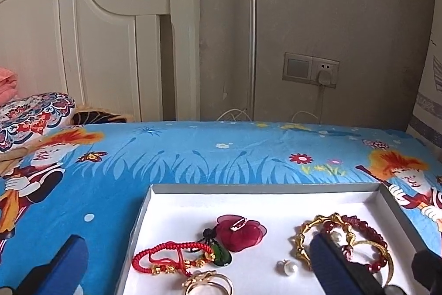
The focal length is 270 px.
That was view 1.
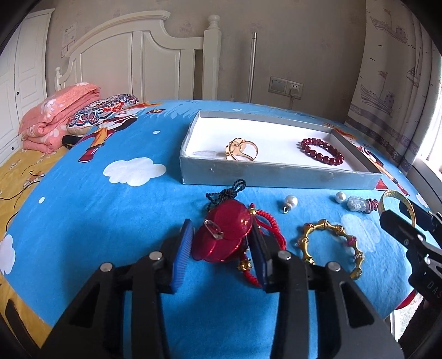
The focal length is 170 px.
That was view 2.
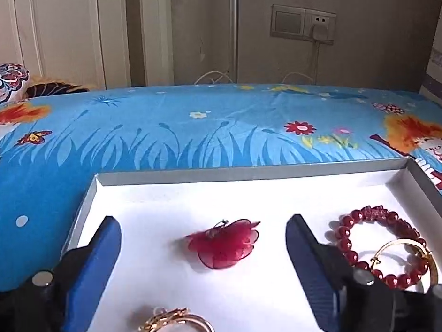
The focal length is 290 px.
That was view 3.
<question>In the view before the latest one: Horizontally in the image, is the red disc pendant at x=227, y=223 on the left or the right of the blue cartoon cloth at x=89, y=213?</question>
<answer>right</answer>
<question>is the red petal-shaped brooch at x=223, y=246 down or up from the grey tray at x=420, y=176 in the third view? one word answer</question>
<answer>down</answer>
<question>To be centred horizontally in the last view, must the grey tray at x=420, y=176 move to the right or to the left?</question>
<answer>left</answer>
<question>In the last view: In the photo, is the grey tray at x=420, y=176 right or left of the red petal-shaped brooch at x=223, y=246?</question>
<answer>right</answer>
